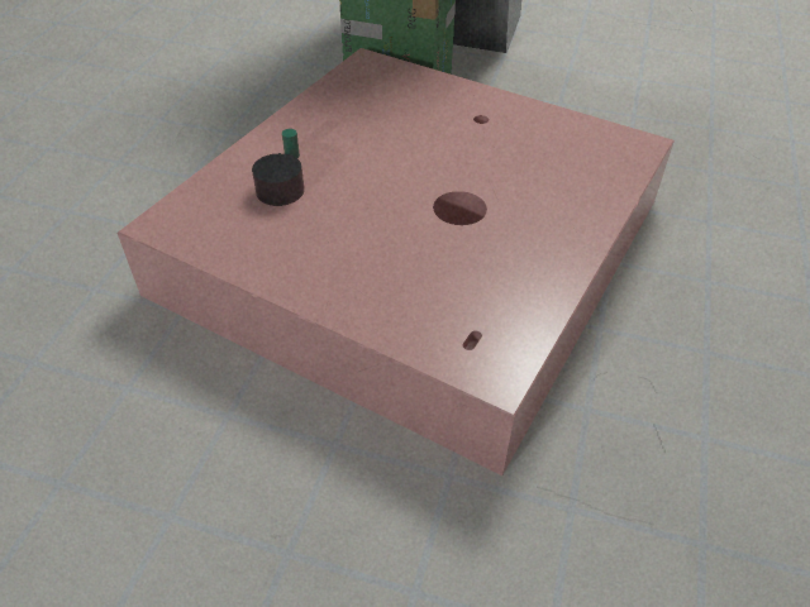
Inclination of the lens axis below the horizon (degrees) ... 47
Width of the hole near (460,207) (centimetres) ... 2
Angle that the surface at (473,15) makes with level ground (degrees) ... 76
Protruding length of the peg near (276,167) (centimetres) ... 1
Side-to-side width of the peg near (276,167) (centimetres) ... 2
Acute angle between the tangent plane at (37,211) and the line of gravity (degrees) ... 90
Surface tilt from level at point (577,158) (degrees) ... 0
